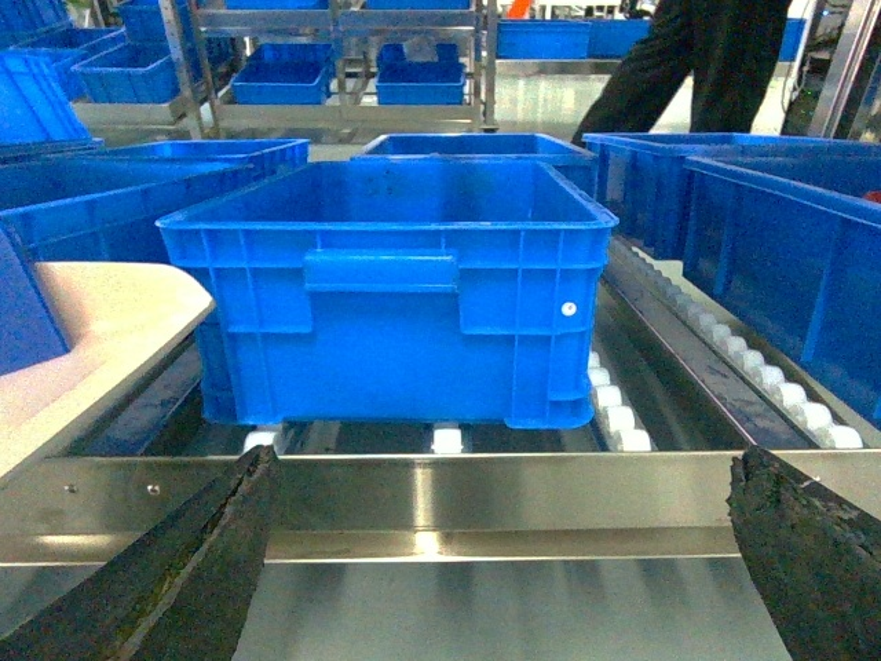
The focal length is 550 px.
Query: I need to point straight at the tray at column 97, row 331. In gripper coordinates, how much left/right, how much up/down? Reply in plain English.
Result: Move 9.6 in to the left and 4.1 in down.
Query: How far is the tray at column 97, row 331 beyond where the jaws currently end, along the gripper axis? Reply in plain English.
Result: That'd be 9.1 in.
